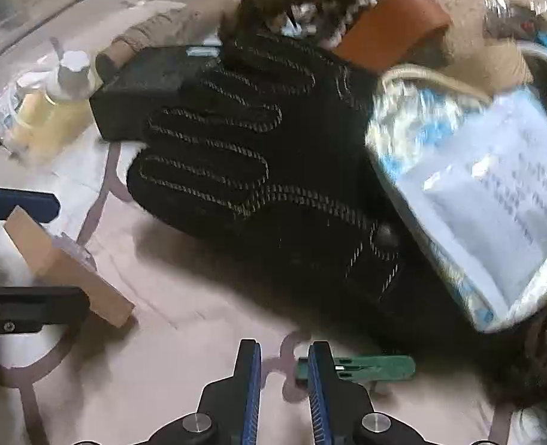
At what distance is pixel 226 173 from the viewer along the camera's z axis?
168 mm

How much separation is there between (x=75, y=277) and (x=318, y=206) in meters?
0.111

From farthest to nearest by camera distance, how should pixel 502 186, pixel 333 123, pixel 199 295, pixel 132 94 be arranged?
pixel 132 94 → pixel 199 295 → pixel 333 123 → pixel 502 186

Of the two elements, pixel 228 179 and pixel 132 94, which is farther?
pixel 132 94

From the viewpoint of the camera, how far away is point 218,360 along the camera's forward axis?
6.46 inches

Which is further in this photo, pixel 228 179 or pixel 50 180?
pixel 50 180

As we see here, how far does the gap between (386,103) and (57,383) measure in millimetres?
213

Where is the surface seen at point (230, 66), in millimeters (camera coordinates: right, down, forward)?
(-26, -95, 211)

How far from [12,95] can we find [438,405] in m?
0.459

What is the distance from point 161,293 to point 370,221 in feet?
0.376

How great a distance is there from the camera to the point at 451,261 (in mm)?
124

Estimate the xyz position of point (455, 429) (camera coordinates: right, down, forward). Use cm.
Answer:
(8.1, 9.1, 13.2)

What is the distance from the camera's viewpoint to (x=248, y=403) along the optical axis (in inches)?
3.28

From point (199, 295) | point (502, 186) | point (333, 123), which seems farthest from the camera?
point (199, 295)

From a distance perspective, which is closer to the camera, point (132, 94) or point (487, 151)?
point (487, 151)

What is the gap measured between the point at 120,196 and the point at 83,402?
138 millimetres

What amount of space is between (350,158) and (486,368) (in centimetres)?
12.0

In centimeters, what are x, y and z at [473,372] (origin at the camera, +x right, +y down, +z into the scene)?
(9.6, 7.0, 14.8)

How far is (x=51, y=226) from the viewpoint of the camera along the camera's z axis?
231 millimetres

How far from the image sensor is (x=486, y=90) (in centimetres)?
14.5

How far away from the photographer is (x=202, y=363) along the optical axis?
0.164 m

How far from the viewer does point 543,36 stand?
0.154 metres

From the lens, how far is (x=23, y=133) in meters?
0.288
